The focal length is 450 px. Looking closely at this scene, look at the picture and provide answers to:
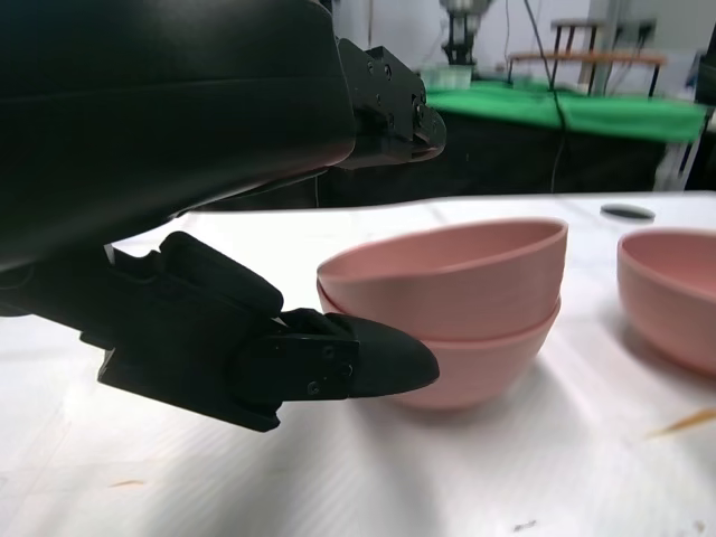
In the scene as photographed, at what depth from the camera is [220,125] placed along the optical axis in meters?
0.07

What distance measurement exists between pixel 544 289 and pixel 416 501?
98 millimetres

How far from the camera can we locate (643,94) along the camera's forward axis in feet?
4.08

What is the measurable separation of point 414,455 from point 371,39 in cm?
175.9

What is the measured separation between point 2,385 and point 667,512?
0.31 meters

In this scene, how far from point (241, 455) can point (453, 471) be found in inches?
3.58

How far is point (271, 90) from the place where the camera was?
0.247ft

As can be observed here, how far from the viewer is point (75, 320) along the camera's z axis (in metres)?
0.08

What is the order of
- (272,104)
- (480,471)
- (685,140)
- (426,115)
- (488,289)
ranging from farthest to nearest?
(685,140) > (480,471) > (488,289) > (426,115) > (272,104)

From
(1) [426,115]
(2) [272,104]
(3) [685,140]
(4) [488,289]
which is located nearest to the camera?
(2) [272,104]

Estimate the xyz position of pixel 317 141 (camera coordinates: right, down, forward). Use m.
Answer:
(-0.009, -0.024, 0.083)

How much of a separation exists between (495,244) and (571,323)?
3.48 inches

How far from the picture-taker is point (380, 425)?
208 millimetres

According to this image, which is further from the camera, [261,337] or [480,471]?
[480,471]

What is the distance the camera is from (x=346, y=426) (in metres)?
0.21

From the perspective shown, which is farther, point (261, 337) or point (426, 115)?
point (426, 115)

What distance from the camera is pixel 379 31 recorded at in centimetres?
166.6

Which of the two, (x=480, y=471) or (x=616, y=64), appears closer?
(x=480, y=471)

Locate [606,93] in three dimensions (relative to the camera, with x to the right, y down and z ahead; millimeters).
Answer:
(738, -533, 1337)

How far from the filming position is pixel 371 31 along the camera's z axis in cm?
166.2

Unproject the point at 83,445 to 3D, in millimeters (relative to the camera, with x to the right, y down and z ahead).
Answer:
(-124, 79, 194)

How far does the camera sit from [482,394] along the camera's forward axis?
195 millimetres

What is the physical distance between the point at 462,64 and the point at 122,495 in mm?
1368
